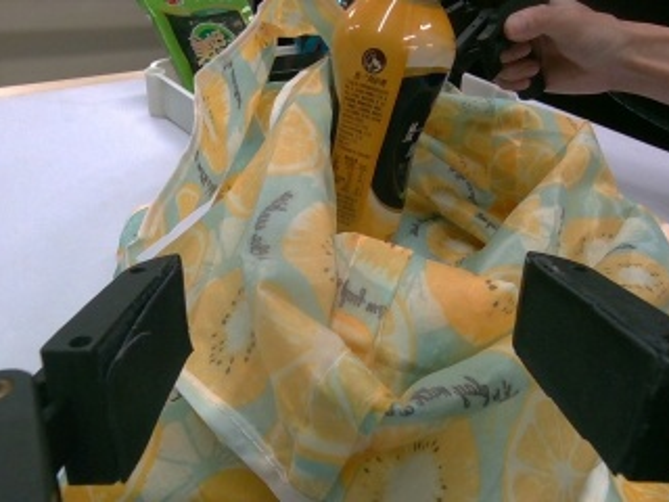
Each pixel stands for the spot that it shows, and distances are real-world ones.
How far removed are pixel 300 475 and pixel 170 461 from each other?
5.2 centimetres

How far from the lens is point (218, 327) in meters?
0.142

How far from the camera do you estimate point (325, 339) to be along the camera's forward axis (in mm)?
111

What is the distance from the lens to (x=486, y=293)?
13.8cm

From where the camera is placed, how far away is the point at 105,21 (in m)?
1.362

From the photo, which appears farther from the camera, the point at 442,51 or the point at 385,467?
the point at 442,51

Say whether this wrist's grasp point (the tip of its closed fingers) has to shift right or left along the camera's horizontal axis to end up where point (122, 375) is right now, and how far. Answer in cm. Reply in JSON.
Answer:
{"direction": "left", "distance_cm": 3.5}

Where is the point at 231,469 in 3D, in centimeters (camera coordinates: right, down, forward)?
(-3.2, 6.7, 13.7)

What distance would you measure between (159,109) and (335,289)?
0.313 m

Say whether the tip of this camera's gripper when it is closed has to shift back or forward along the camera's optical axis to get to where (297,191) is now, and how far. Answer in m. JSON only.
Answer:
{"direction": "forward", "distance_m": 0.036}

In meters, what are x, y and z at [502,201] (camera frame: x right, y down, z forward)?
(0.106, -0.031, 0.294)

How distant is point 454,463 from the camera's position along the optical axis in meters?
0.124

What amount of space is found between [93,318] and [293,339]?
0.052 metres

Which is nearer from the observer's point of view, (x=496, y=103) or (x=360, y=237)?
(x=360, y=237)

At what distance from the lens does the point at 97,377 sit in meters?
0.061

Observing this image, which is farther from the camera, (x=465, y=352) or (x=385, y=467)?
(x=465, y=352)

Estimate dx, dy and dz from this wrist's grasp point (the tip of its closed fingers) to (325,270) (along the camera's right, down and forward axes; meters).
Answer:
(-0.006, -0.002, 0.017)

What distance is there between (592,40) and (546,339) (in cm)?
36.6

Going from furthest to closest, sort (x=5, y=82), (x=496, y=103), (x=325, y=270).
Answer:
(x=5, y=82) > (x=496, y=103) > (x=325, y=270)

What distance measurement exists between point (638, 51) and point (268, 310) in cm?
39.4

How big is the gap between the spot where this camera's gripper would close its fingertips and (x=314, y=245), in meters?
0.025

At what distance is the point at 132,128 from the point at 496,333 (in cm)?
32.9

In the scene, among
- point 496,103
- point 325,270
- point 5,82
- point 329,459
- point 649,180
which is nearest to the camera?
point 329,459

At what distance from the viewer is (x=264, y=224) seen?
138 mm

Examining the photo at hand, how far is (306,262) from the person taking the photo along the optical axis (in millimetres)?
130

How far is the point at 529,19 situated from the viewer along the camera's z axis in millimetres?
351

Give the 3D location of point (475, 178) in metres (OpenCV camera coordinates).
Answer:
(0.090, -0.046, 0.296)
